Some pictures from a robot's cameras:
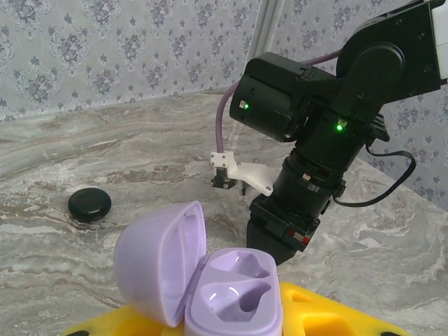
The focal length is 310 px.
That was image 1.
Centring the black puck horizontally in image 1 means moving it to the right.
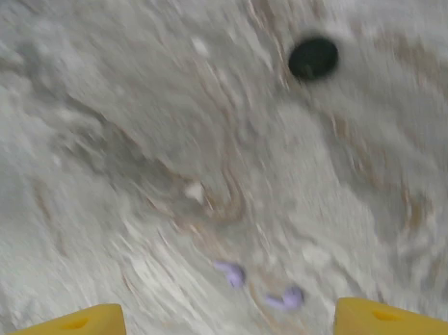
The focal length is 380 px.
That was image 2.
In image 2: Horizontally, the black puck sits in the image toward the right.
